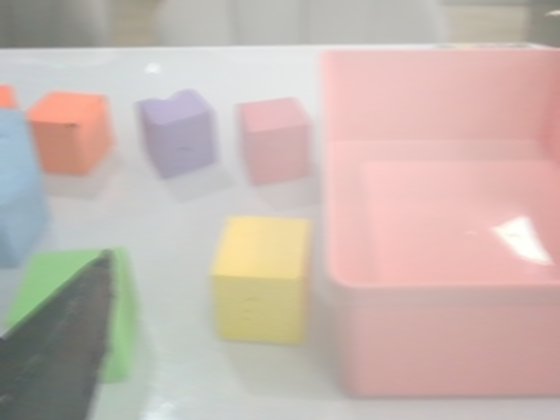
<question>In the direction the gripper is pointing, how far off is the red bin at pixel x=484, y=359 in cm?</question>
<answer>15.8</answer>
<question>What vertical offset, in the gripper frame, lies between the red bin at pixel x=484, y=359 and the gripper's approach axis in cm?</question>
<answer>down by 21.8</answer>
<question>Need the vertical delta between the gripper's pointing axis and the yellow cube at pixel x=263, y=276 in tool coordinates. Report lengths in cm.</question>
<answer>down by 20.1</answer>
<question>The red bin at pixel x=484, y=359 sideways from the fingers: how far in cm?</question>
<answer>right by 10.5</answer>
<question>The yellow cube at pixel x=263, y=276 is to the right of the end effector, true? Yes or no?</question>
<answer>no</answer>
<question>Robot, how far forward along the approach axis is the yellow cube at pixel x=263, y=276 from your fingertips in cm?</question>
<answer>20.8</answer>
